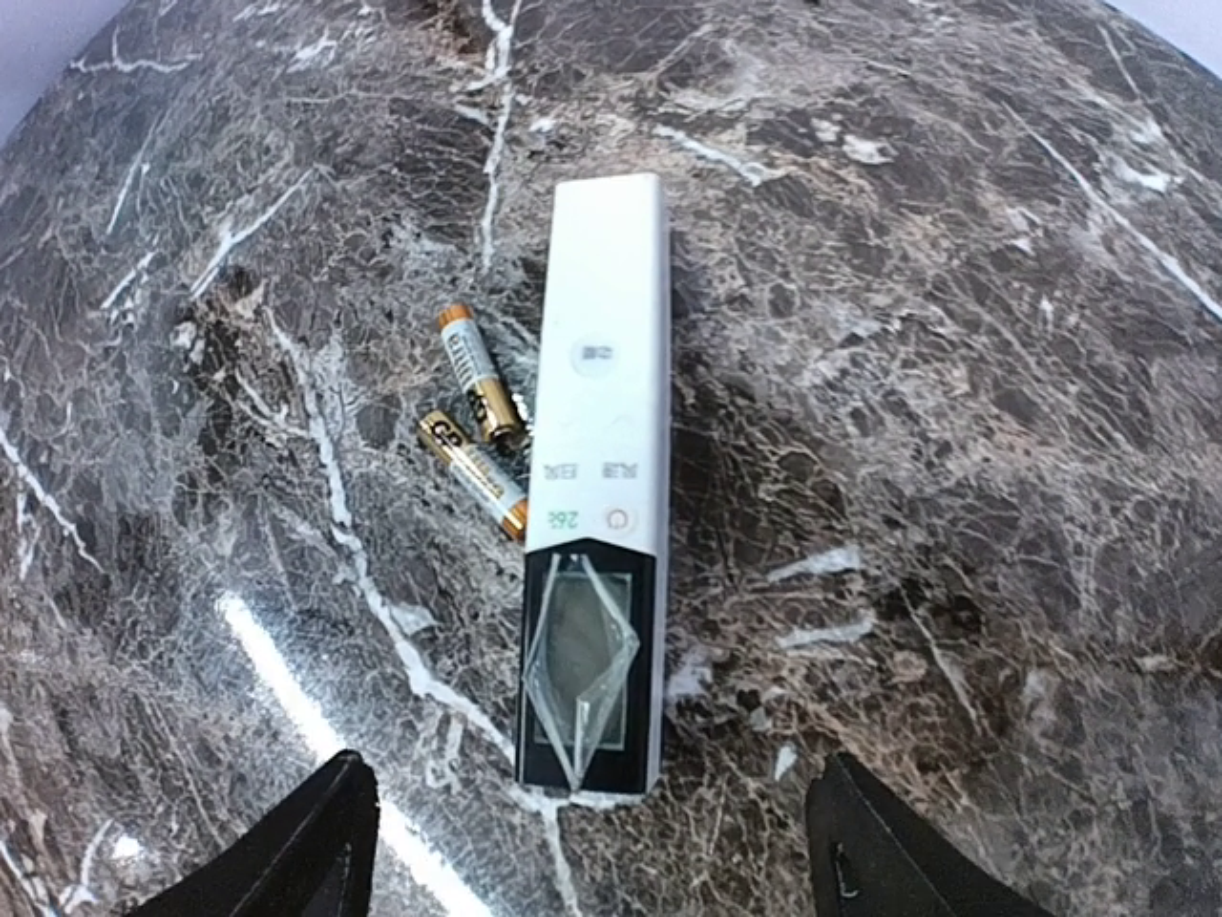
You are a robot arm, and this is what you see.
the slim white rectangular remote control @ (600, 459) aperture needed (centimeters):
3.0
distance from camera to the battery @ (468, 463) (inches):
6.6
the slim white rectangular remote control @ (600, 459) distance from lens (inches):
5.6
